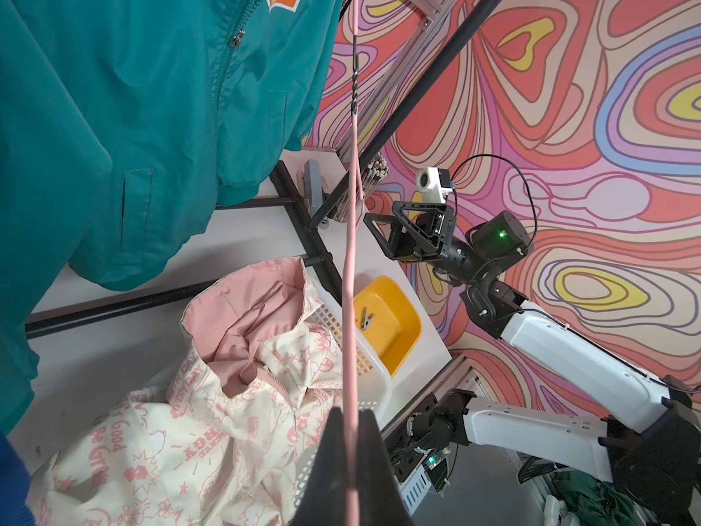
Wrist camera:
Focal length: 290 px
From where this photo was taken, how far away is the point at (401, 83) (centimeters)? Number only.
86.2
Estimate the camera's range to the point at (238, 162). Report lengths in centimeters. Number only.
41.4
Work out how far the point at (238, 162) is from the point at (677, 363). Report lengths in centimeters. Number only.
85.9
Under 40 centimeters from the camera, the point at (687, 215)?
No.
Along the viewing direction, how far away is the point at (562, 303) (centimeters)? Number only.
67.9
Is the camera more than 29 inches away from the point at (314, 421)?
No.
